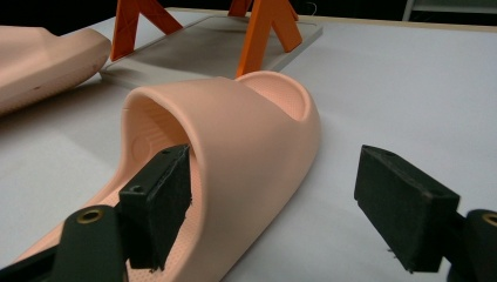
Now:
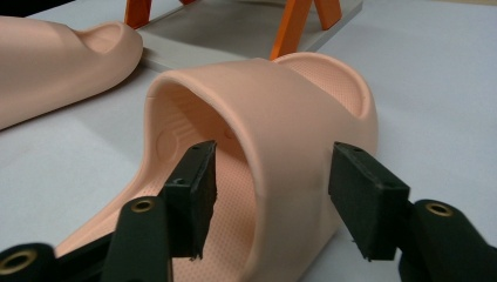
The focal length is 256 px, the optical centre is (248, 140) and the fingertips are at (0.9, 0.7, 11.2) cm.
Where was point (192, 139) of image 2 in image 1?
[164, 144]
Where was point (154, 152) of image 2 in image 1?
[130, 155]
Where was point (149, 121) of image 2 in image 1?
[124, 128]
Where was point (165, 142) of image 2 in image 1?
[140, 147]
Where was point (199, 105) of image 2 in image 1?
[167, 115]
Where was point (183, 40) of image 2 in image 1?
[163, 65]
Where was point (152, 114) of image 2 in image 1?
[128, 123]
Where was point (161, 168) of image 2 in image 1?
[136, 169]
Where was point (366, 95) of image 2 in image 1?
[307, 104]
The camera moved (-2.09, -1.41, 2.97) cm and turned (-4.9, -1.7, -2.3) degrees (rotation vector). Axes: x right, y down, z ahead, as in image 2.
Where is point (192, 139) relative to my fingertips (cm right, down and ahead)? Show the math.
Match in image 1: (164, 144)
Lens distortion: small
Without the rotation = (164, 144) rotated by (4.9, 1.7, 2.3) degrees = (172, 119)
Shift in x = 172 - 192 = -20 px
Pixels from centre = 172 - 248 = -76 px
Depth = (focal length · move right - pixels from centre · move ahead) / shift = (256 · (-2.09) - (-76) · 2.97) / (-20) = (-535.04 - (-225.72)) / (-20) = -309.32 / (-20) = 15.5 cm
Right of the camera = (x - centre x) · depth / focal length = (192 - 248) · 15.5 / 256 = -3.4 cm
Down from the camera = (y - centre y) · depth / focal length = (139 - 140) · 15.5 / 256 = -0.1 cm
From the fingertips = (right, down, depth) - fingertips = (-3.4, -0.1, 15.5) - (0.9, 0.7, 11.2) = (-4.3, -0.8, 4.3) cm
Between the fingers? no
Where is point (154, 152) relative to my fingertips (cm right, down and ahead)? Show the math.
Match in image 1: (130, 155)
Lens distortion: small
Without the rotation = (130, 155) rotated by (4.9, 1.7, 2.3) degrees = (139, 129)
Shift in y = 129 - 152 = -23 px
Pixels from centre = 129 - 140 = -11 px
Depth = (focal length · move down - pixels from centre · move ahead) / shift = (256 · (-1.41) - (-11) · 2.97) / (-23) = (-360.96 - (-32.67)) / (-23) = -328.29 / (-23) = 14.3 cm
Right of the camera = (x - centre x) · depth / focal length = (154 - 248) · 14.3 / 256 = -5.3 cm
Down from the camera = (y - centre y) · depth / focal length = (152 - 140) · 14.3 / 256 = 0.7 cm
From the fingertips = (right, down, depth) - fingertips = (-5.3, 0.7, 14.3) - (0.9, 0.7, 11.2) = (-6.2, 0.0, 3.1) cm
Between the fingers? no
